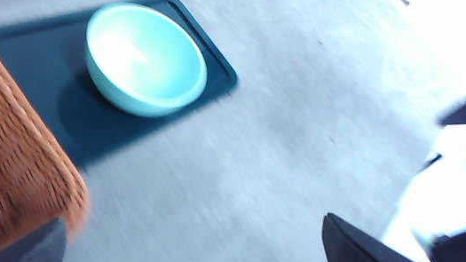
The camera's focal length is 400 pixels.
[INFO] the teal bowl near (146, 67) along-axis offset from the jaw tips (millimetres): 343
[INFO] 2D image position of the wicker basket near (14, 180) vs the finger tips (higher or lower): higher
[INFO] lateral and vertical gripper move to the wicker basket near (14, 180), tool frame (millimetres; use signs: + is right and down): -136, 70
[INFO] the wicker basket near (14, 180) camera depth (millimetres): 303
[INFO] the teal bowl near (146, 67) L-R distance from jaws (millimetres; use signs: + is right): -56
